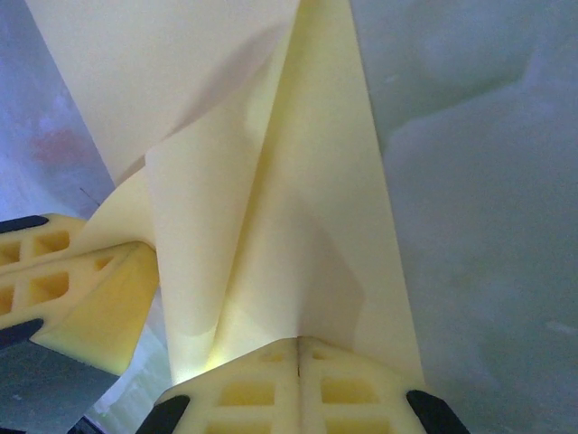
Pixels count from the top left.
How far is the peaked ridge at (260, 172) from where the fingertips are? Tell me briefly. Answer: From the fingertips, the distance to the peaked ridge at (260, 172) comes to 5.0 cm.
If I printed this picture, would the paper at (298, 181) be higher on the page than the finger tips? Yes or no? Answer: Yes.
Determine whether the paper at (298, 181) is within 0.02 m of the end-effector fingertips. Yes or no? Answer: No.
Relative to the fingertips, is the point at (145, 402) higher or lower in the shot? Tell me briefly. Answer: In the shot, the point at (145, 402) appears lower than the fingertips.
